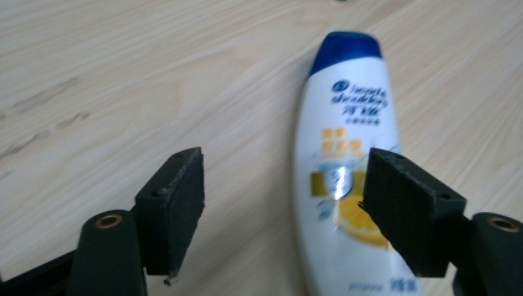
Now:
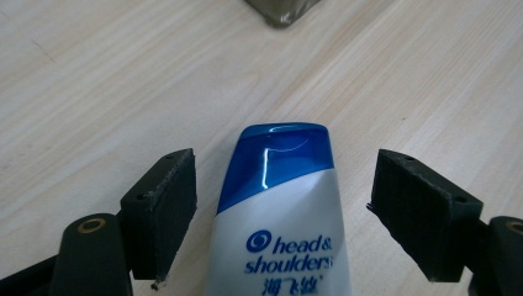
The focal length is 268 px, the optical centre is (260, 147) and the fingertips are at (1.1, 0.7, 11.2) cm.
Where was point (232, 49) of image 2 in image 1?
[308, 7]
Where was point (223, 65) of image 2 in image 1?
[302, 15]
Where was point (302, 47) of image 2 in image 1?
[356, 13]
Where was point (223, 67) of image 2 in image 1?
[302, 16]
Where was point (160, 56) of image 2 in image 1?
[260, 2]
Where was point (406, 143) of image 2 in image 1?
[426, 80]
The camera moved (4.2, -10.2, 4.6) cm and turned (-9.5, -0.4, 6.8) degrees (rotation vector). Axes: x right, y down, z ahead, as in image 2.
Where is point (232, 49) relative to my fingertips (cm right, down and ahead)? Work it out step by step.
Match in image 1: (308, 7)
Lens distortion: small
Without the rotation = (308, 7) rotated by (9.5, 0.4, -6.8) degrees = (294, -61)
Shift in y = -61 − 49 = -110 px
Pixels from centre = -61 − 147 = -208 px
Depth = (focal length × move down − pixels from centre × move ahead) ÷ shift = (268 × (-10.2) − (-208) × 4.6) ÷ (-110) = (-2733.6 − (-956.8)) ÷ (-110) = -1776.8 ÷ (-110) = 16.2 cm
Right of the camera = (x − centre x) × depth ÷ focal length = (232 − 260) × 16.2 ÷ 268 = -1.7 cm
Down from the camera = (y − centre y) × depth ÷ focal length = (49 − 147) × 16.2 ÷ 268 = -5.9 cm
Offset = (right, down, depth) − fingertips = (-1.7, -5.9, 16.2) − (1.1, 0.7, 11.2) = (-2.8, -6.6, 5.0) cm
Between the fingers? no
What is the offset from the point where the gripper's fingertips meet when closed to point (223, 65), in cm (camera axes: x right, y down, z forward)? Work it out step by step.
Match in image 1: (302, 15)
Lens distortion: small
Without the rotation = (302, 15) rotated by (9.5, 0.4, -6.8) degrees = (288, -51)
Shift in y = -51 − 65 = -116 px
Pixels from centre = -51 − 147 = -198 px
Depth = (focal length × move down − pixels from centre × move ahead) ÷ shift = (268 × (-10.2) − (-198) × 4.6) ÷ (-116) = (-2733.6 − (-910.8)) ÷ (-116) = -1822.8 ÷ (-116) = 15.7 cm
Right of the camera = (x − centre x) × depth ÷ focal length = (223 − 260) × 15.7 ÷ 268 = -2.2 cm
Down from the camera = (y − centre y) × depth ÷ focal length = (65 − 147) × 15.7 ÷ 268 = -4.8 cm
Offset = (right, down, depth) − fingertips = (-2.2, -4.8, 15.7) − (1.1, 0.7, 11.2) = (-3.3, -5.5, 4.5) cm
Between the fingers? no
